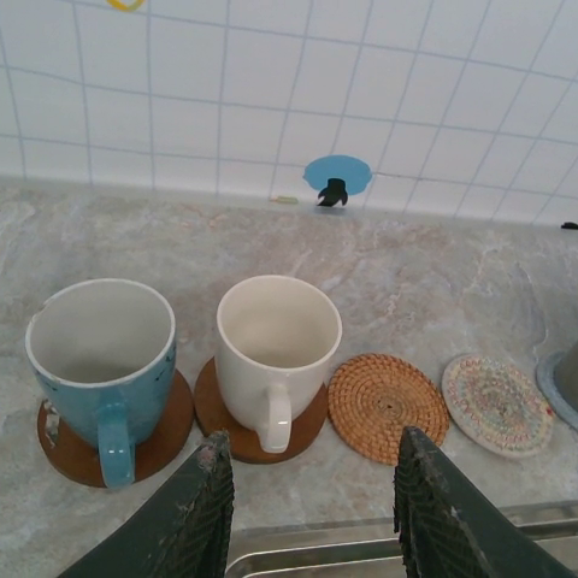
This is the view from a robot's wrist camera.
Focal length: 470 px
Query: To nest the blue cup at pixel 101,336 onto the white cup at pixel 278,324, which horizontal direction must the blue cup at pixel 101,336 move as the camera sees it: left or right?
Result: right
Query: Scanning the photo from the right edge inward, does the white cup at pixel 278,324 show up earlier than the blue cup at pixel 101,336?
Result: yes
